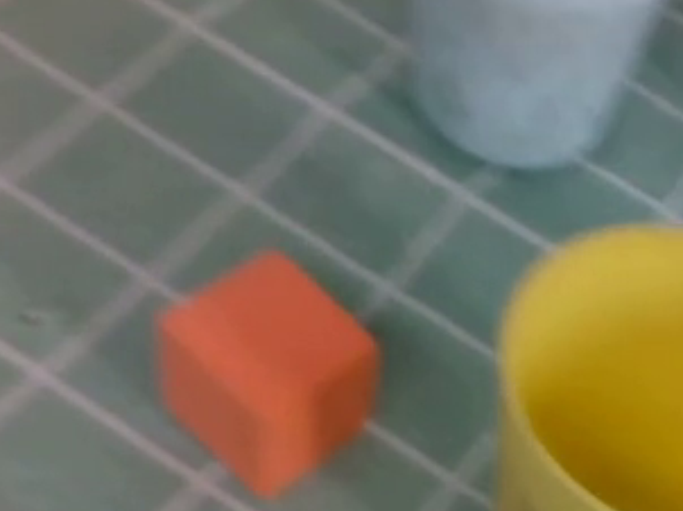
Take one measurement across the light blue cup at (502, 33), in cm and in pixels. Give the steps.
Actual size ≈ 6.7 cm
Endpoints: (412, 33), (647, 33)
Apparent size = 647 − 412 = 235 px
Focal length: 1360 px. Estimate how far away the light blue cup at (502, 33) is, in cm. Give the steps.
Depth = focal length × actual size / apparent size = 1360 × 6.7 / 235 = 38.8 cm
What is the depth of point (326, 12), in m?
0.437
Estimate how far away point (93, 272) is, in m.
0.369
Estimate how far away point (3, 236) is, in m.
0.368
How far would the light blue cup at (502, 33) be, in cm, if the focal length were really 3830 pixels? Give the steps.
Depth = focal length × actual size / apparent size = 3830 × 6.7 / 235 = 109.2 cm
